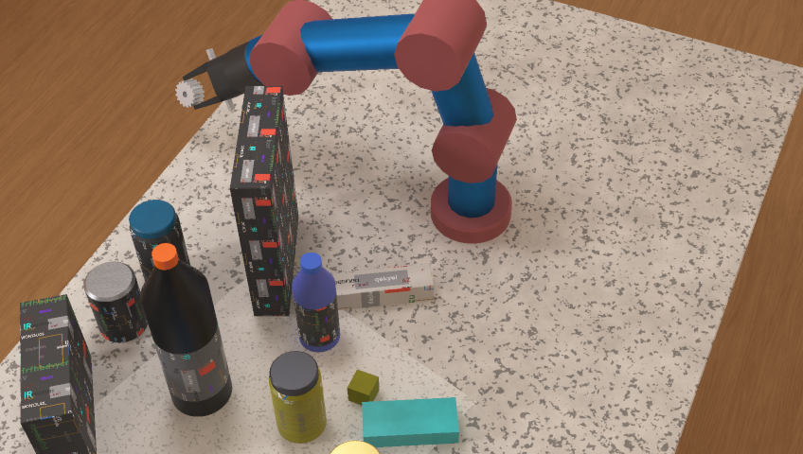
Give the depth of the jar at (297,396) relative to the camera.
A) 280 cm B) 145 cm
B
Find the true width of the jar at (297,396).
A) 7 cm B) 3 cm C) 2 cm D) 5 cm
A
